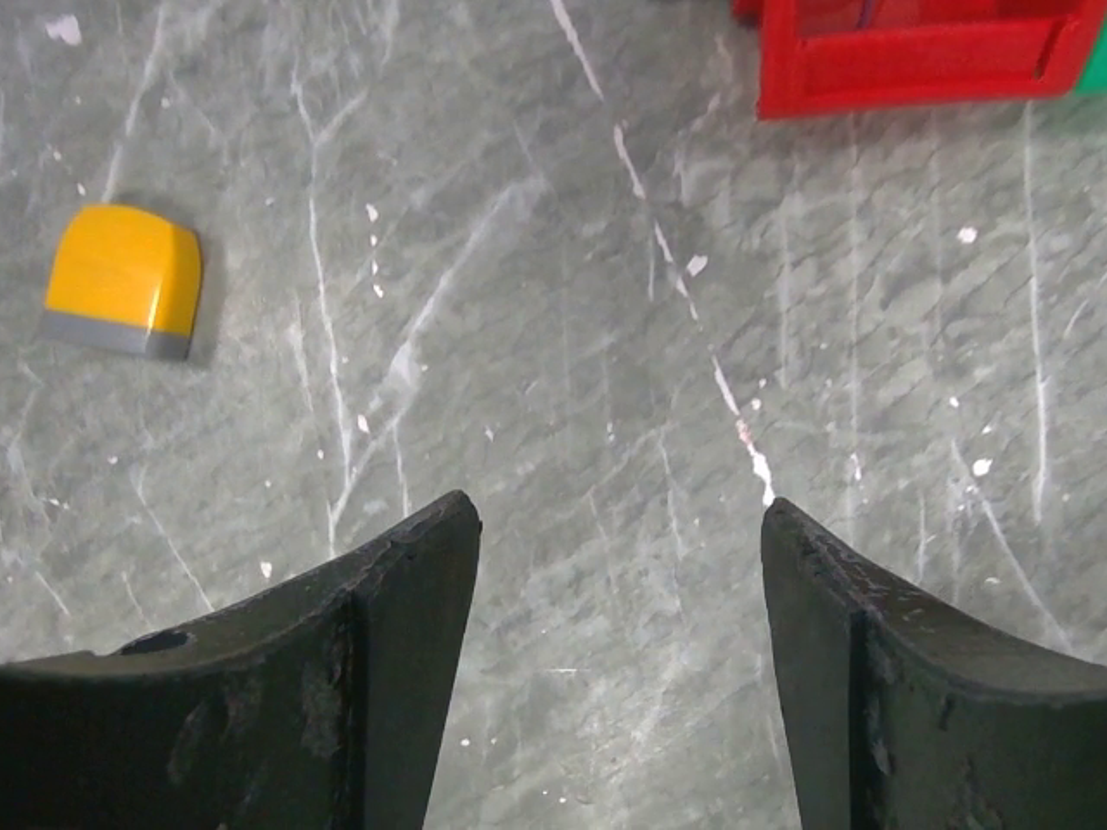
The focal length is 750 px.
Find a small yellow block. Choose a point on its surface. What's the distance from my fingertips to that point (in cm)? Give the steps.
Where the fingertips would meet: at (617, 507), depth ≈ 14.9 cm
Small yellow block: at (123, 294), depth ≈ 26.4 cm
Forward = object depth - fingertip depth = 26.4 - 14.9 = 11.5 cm
Right of the fingertips ≈ -18.1 cm
Down from the fingertips ≈ -6.2 cm
Total distance = sqrt(forward^2 + right^2 + down^2) = sqrt(11.5^2 + (-18.1)^2 + (-6.2)^2) = 22.3 cm
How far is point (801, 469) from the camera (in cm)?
29.9
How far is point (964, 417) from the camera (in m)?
0.303
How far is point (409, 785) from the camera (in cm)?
10.8
